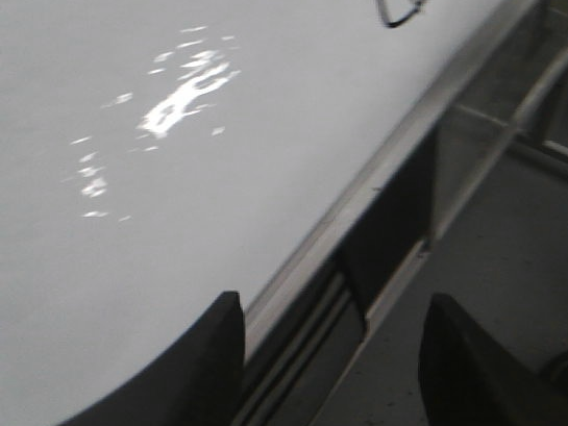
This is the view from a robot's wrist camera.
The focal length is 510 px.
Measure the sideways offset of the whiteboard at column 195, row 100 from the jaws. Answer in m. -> left 0.063
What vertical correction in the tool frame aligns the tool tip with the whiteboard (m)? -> up 0.023
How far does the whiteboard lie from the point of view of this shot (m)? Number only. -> 0.244
